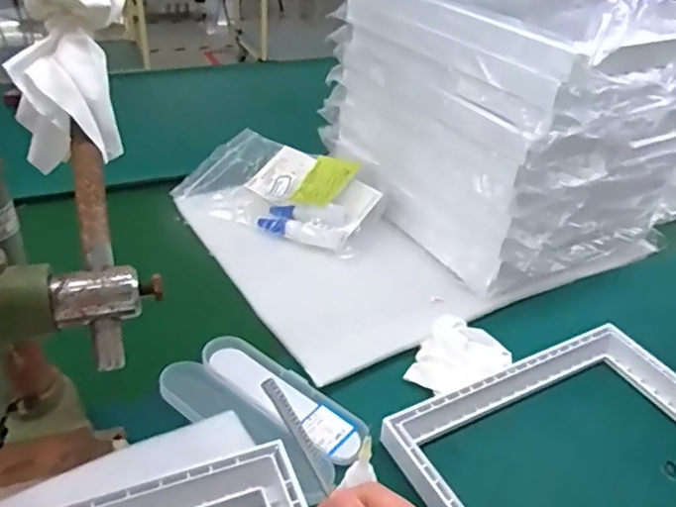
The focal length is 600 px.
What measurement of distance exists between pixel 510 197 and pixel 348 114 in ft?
0.981

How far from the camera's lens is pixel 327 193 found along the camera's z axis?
73.9 cm

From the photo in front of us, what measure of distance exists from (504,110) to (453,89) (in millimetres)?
65

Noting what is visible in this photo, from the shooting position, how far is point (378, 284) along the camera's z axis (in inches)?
28.14

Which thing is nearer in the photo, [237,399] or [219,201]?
[237,399]

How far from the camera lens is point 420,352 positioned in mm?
570

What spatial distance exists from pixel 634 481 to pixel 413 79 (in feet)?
1.483

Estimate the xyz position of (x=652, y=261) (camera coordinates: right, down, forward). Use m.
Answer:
(0.387, 0.010, 0.733)

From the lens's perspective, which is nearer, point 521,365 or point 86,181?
point 86,181

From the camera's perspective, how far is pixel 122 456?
42.6 cm

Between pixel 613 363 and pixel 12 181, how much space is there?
696mm

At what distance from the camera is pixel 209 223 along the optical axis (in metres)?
0.758

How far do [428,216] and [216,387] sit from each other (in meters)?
0.326

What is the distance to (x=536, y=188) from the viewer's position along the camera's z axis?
22.08 inches

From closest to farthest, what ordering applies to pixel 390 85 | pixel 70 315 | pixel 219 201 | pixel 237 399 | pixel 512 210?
1. pixel 70 315
2. pixel 237 399
3. pixel 512 210
4. pixel 390 85
5. pixel 219 201

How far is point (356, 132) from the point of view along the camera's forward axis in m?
0.794

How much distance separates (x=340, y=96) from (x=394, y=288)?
0.891ft

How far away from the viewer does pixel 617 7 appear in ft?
1.677

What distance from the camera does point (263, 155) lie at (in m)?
0.852

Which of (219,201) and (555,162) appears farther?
(219,201)

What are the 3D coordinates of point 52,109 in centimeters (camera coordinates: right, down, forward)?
(-15.4, -7.8, 32.1)

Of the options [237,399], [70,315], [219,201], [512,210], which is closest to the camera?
[70,315]

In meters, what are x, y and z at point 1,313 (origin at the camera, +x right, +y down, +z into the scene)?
(-0.167, 0.030, 0.295)
